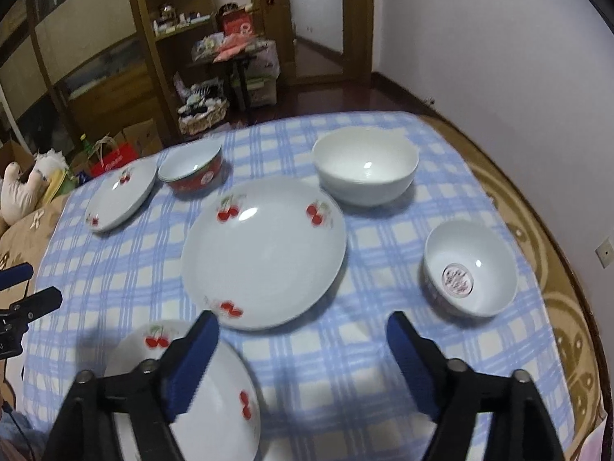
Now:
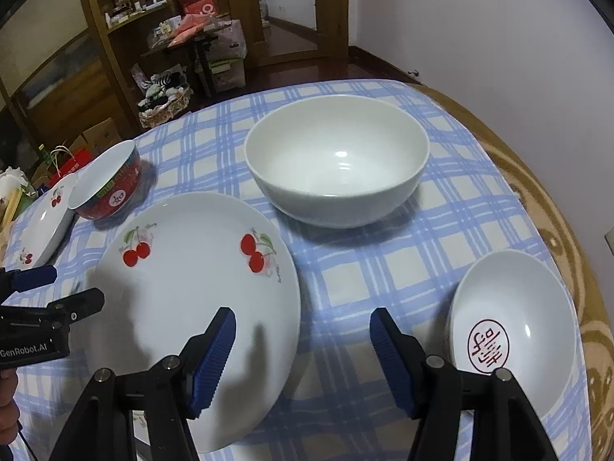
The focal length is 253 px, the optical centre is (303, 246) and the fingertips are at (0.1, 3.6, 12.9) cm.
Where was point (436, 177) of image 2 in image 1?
[427, 182]
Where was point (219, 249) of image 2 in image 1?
[290, 214]
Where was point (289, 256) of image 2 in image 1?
[340, 215]
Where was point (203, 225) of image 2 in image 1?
[280, 198]
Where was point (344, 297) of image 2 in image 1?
[366, 245]
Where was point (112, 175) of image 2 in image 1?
[208, 161]
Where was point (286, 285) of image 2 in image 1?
[336, 229]
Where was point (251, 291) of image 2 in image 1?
[310, 238]
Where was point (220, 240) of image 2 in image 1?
[291, 208]
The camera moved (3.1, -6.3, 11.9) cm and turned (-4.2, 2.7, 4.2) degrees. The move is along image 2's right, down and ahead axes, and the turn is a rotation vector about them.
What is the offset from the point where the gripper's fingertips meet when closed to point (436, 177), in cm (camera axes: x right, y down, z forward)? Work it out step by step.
Same point in image 1: (427, 182)
Lens distortion: too large to triangulate
Depth by eye ≈ 21.6 cm
Right of the camera ≈ 13.0 cm
Down from the camera ≈ -6.8 cm
From the fingertips = (right, down, depth) - fingertips = (13.0, -6.8, 21.6) - (0.1, 3.6, 12.9) = (12.9, -10.4, 8.7) cm
Between the fingers? no
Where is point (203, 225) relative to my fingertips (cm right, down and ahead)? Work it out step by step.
Same point in image 1: (280, 198)
Lens distortion: too large to triangulate
Depth by eye ≈ 18.9 cm
Right of the camera ≈ -8.0 cm
Down from the camera ≈ -1.7 cm
From the fingertips = (right, down, depth) - fingertips = (-8.0, -1.7, 18.9) - (0.1, 3.6, 12.9) = (-8.1, -5.3, 6.0) cm
Between the fingers? no
